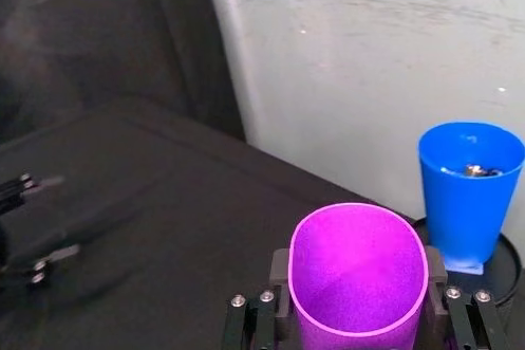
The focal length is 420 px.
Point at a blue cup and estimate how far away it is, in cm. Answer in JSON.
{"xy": [466, 206], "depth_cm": 23.8}
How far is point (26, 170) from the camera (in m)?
0.609
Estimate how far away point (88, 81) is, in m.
0.762
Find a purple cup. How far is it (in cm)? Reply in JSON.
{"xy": [358, 262], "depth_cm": 17.2}
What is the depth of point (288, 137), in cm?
103.3
